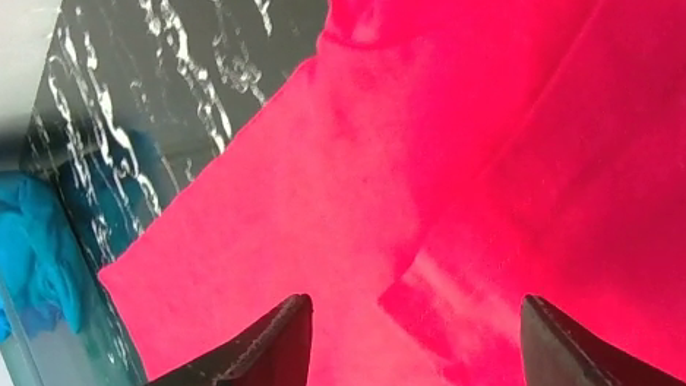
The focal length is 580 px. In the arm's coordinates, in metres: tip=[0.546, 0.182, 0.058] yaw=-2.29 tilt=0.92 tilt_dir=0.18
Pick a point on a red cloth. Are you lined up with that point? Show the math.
Red cloth: pixel (593, 95)
Where the gripper would land, going straight down: (491, 274)
Offset right in the picture ≈ 0.026 m
Offset up in the picture ≈ 0.054 m
Picture right, in the arm's axes = (cos(yaw), sin(yaw)) = (cos(-2.29), sin(-2.29)) = (-0.659, -0.752)
Picture up, in the arm's axes = (-sin(yaw), cos(yaw)) = (0.752, -0.659)
Move = offset right * picture right + offset up * picture up = 0.026 * (-0.659, -0.752) + 0.054 * (0.752, -0.659) = (0.023, -0.055) m
New position = tip + move = (0.546, 0.182) + (0.023, -0.055) = (0.569, 0.127) m
Distance to move = sqrt(0.023^2 + (-0.055)^2) = 0.060 m
Lined up (within 0.02 m)? 0.060 >= 0.02, so no
